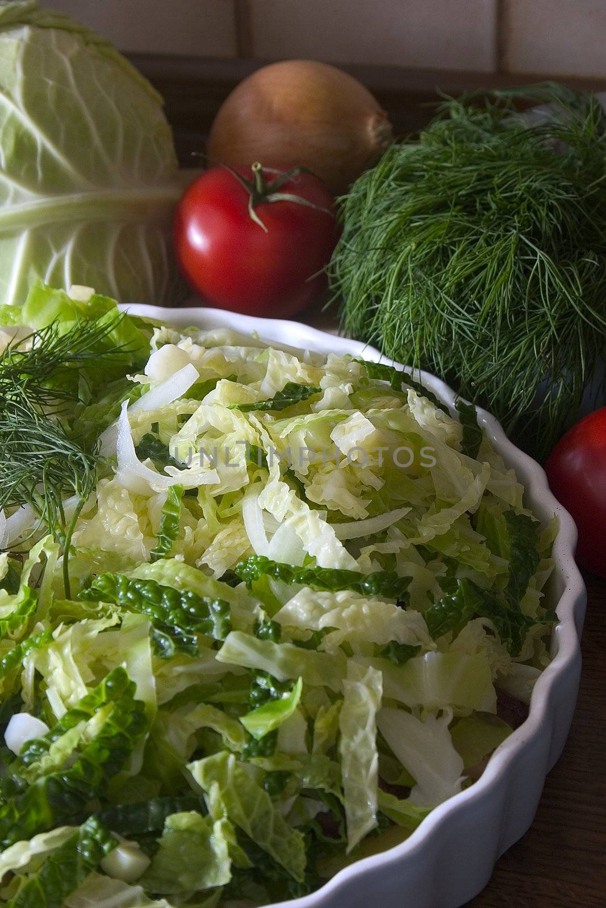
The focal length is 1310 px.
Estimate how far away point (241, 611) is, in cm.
40.3
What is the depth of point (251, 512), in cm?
43.1
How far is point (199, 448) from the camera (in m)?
0.44
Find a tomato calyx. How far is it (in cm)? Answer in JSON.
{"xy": [271, 189], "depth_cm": 57.9}
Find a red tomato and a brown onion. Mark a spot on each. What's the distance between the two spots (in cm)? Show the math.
Red tomato: pixel (253, 247), depth ≈ 57.3 cm
Brown onion: pixel (301, 122), depth ≈ 61.3 cm
Gap across the image ≈ 6.8 cm
Depth gap = 61.3 - 57.3 = 4.0 cm
Straight-line distance = √(gap across the image² + depth gap²) = √(6.8² + 4.0²) = 7.9 cm
